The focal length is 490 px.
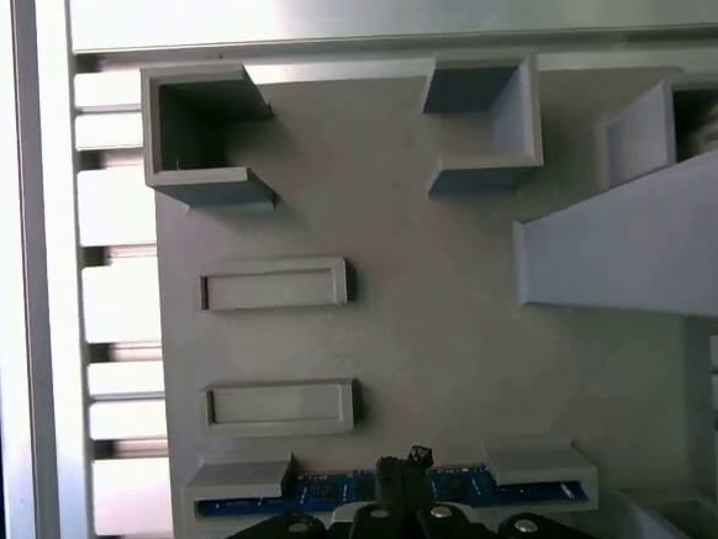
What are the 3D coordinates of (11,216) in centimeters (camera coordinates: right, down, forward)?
(-14.1, -2.1, 20.0)

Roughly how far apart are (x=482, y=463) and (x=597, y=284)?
0.10 meters

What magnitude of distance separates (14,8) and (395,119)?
16.2 centimetres

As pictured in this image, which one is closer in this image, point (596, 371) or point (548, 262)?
point (548, 262)

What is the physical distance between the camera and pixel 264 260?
192mm

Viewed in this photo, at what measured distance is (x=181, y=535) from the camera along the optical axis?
0.627 feet

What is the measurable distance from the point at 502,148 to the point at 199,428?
0.15 m

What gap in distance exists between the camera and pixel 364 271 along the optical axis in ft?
0.62

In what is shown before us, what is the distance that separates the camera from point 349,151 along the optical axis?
0.631ft

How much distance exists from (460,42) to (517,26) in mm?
24

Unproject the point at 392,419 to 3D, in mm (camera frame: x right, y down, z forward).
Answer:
(13, 59, 189)

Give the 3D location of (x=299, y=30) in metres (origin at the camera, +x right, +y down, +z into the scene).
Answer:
(-0.024, -0.096, 0.200)

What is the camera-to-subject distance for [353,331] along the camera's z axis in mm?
190

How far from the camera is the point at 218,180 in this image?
156 mm

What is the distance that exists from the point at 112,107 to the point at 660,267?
20.4 cm

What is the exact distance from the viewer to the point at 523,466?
169mm

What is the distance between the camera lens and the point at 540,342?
18.9cm

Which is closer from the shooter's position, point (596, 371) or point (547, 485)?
point (547, 485)

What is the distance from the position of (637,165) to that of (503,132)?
0.156 ft

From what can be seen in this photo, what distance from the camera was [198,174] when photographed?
15.6 cm

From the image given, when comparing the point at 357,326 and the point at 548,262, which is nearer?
the point at 548,262
